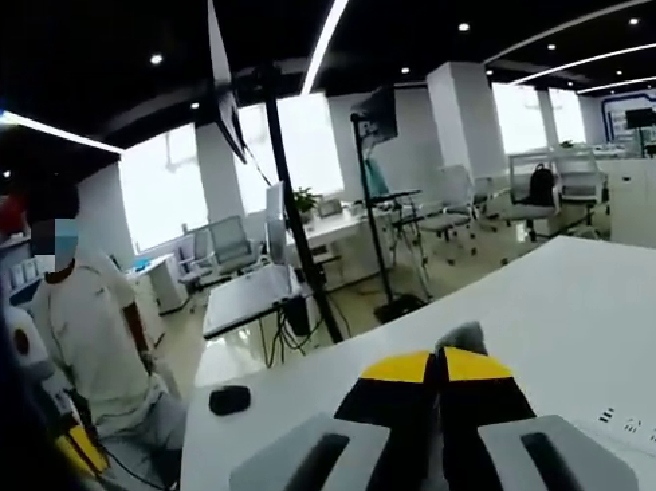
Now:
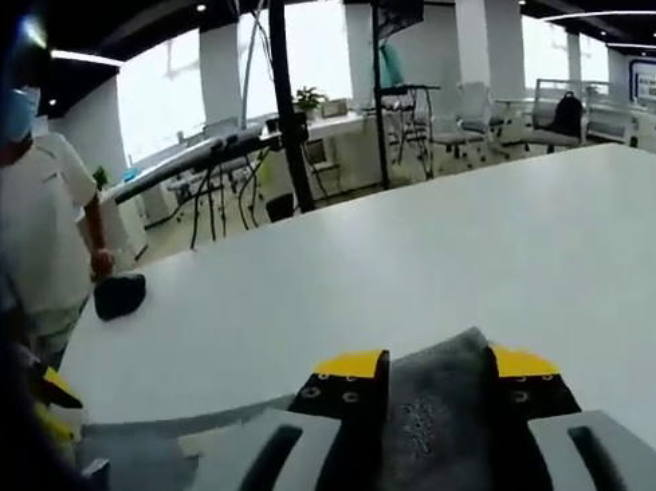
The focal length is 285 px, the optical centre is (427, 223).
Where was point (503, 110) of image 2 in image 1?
[485, 186]
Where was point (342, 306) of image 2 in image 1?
hidden
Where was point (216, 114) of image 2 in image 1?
[218, 209]
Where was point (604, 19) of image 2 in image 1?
[569, 70]
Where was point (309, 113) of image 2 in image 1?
[307, 213]
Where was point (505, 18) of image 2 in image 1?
[474, 93]
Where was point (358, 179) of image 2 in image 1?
[360, 270]
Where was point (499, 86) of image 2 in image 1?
[478, 163]
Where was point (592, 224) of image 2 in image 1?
[502, 340]
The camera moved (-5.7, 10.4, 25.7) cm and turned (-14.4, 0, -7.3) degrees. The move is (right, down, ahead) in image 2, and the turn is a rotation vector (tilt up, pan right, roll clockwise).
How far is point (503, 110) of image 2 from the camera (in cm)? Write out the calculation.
Same point in image 1: (485, 186)
Lens distortion: too large to triangulate
Depth ≈ 323.9 cm
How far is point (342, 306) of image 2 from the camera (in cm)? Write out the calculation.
Same point in image 1: hidden, so can't triangulate
Depth ≈ 19.0 cm
